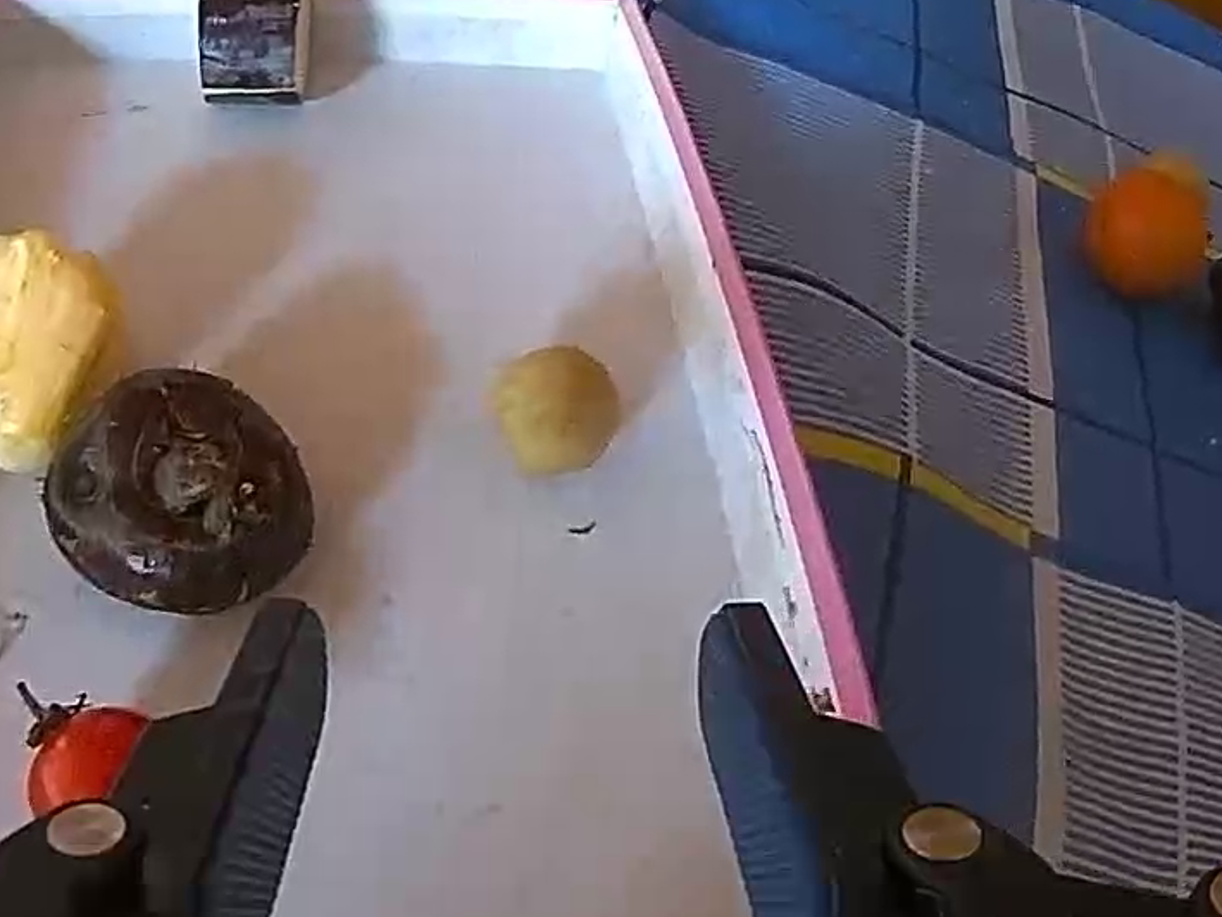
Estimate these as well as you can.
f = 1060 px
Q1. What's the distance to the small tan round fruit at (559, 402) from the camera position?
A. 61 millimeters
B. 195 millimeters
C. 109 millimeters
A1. B.

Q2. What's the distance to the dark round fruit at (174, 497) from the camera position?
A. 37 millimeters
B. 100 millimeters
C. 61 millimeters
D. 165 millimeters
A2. D.

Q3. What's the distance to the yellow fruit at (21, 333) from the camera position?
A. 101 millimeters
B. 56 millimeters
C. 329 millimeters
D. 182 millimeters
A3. D.

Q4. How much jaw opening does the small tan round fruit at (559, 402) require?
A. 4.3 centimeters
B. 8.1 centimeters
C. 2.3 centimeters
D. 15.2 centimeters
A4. C.

